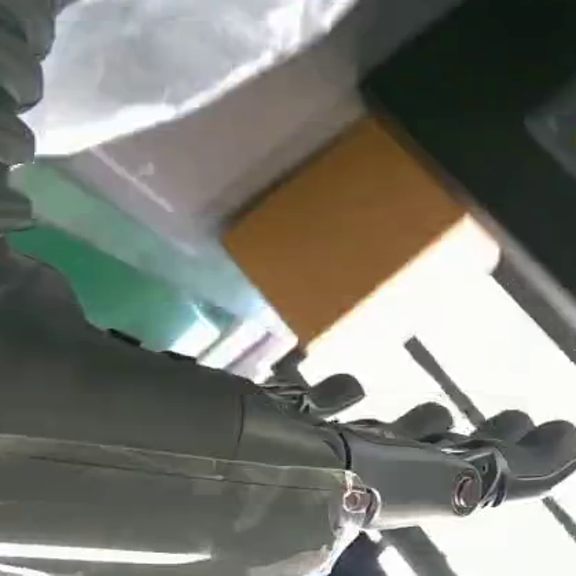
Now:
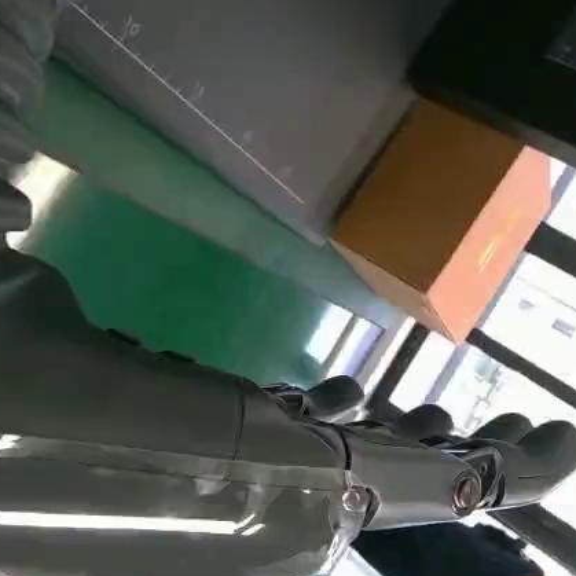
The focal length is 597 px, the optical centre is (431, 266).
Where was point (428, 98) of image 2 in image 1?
[377, 122]
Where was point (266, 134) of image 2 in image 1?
hidden
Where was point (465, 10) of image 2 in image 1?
[449, 33]
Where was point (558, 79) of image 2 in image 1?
[529, 156]
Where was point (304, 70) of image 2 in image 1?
hidden
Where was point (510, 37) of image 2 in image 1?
[491, 86]
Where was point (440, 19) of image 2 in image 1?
[417, 35]
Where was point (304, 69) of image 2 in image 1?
hidden
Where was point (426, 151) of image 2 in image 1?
[358, 181]
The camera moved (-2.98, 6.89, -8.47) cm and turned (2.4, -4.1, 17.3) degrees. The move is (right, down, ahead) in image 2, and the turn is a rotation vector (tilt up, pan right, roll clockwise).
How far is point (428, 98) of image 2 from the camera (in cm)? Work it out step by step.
Same point in image 1: (377, 122)
Lens distortion: small
With the camera's turn undone = (377, 122) rotated by (-2.4, 4.1, -17.3) degrees = (383, 164)
Shift in y = 164 - 98 = 66 px
Pixels from centre = 164 - 266 = -102 px
Depth = (focal length * move down - pixels from centre * move ahead) / shift = (597 * 6.89 - (-102) * (-8.47)) / 66 = (4113.33 - 863.94) / 66 = 3249.39 / 66 = 49.2 cm
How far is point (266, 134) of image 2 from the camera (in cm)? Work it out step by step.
Same point in image 1: hidden, so can't triangulate
Estimated depth ≈ 36.4 cm
